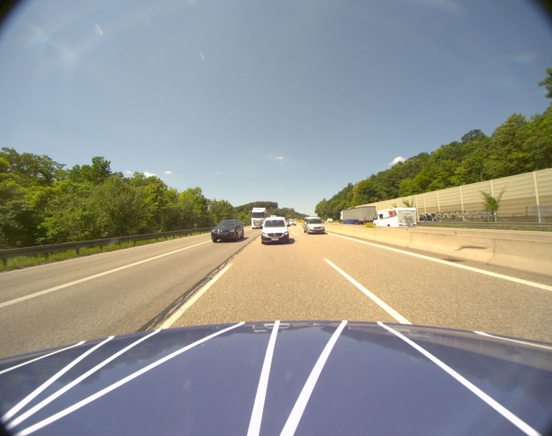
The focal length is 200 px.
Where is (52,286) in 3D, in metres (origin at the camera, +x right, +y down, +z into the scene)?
(-6.30, 1.92, 5.61)

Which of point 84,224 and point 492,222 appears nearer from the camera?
point 84,224

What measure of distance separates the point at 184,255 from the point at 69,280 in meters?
4.29

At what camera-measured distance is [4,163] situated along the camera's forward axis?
667 inches

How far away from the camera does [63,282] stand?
5946mm

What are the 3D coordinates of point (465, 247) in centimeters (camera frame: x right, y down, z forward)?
(635, 99, 657)

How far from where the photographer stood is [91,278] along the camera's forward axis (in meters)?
6.27

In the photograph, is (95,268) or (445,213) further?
(445,213)

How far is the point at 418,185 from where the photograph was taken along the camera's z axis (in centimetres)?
5273

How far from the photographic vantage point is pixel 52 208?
75.1 ft

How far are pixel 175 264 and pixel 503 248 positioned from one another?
1081 centimetres

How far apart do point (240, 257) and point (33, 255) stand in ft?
26.8

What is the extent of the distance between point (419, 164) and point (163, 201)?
76.2 metres

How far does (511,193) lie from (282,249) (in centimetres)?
2902

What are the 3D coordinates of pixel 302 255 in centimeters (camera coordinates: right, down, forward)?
(119, 172, 890)

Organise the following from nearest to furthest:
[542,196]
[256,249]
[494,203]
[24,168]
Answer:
[256,249] → [542,196] → [494,203] → [24,168]

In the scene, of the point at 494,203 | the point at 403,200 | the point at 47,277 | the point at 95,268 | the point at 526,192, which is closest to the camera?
the point at 47,277

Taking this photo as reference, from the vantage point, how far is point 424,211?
21.0 metres

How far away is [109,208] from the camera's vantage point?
19.0 m

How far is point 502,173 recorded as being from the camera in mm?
24664

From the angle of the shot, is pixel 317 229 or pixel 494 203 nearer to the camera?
pixel 317 229

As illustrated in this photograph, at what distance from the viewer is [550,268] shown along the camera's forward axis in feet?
14.8

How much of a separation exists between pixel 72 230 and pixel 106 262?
13.3m
